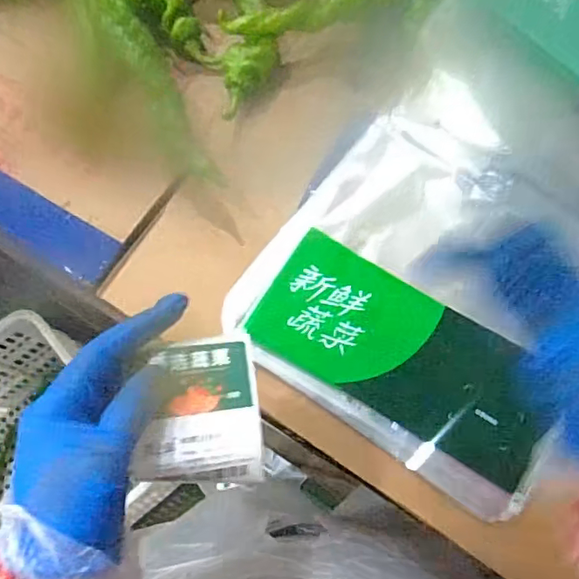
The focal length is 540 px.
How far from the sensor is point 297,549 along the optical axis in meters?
0.37

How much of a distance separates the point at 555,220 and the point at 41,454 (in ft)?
1.28

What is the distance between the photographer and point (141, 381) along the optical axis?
250 millimetres

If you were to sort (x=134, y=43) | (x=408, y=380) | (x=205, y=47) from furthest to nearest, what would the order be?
1. (x=205, y=47)
2. (x=134, y=43)
3. (x=408, y=380)

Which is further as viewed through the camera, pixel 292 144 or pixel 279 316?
pixel 292 144

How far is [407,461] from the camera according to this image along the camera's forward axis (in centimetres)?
37.8

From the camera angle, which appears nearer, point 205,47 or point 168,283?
point 168,283

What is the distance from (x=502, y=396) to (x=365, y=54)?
295 mm

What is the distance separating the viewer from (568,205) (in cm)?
42.3

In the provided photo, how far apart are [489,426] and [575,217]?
17.3 cm

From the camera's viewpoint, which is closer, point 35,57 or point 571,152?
point 571,152

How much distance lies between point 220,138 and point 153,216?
3.42 inches

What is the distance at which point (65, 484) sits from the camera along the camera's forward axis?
8.56 inches

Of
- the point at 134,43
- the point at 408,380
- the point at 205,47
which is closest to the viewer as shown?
the point at 408,380

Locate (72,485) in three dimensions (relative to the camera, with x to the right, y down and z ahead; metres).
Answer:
(-0.092, 0.084, 0.218)

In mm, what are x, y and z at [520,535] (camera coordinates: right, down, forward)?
(163, 175, 358)

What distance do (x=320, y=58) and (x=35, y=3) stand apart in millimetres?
253

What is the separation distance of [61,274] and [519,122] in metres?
0.38

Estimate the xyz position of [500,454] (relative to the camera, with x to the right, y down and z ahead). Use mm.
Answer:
(152, 121, 373)

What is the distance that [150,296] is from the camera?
1.433 feet

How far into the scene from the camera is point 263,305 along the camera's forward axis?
16.49 inches

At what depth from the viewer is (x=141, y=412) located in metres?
0.24

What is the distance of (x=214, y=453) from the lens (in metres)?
0.25
